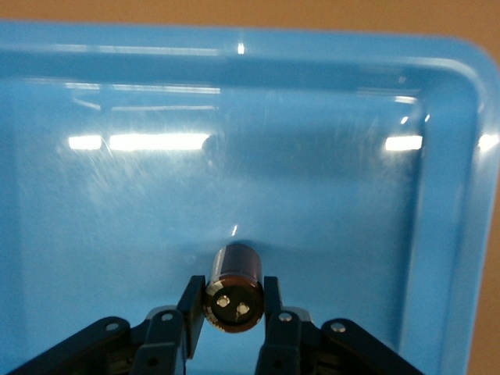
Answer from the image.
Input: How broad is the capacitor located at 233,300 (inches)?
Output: 1.1
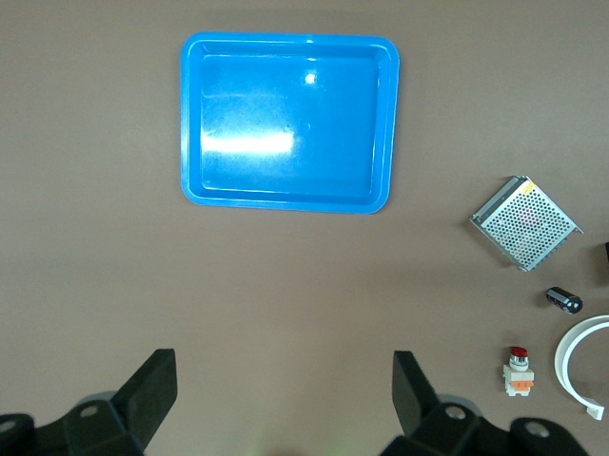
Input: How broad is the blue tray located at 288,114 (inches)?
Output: 13.0
